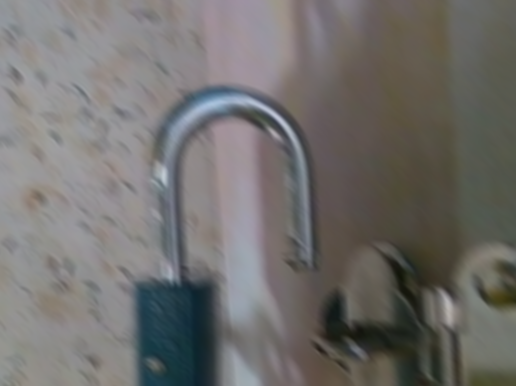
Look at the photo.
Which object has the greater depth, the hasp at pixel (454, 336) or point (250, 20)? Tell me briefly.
point (250, 20)

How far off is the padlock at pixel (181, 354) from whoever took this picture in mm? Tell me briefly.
81 mm.

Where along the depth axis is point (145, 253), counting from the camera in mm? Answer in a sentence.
The depth is 129 mm.

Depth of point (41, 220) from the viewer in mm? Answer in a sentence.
It's 120 mm away.

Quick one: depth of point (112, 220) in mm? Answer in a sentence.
That's 126 mm.

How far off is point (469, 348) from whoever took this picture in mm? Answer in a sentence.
It's about 70 mm away.

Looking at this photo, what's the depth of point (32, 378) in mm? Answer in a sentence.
It's about 116 mm away.

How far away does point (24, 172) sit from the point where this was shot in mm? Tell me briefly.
Estimated at 119 mm.

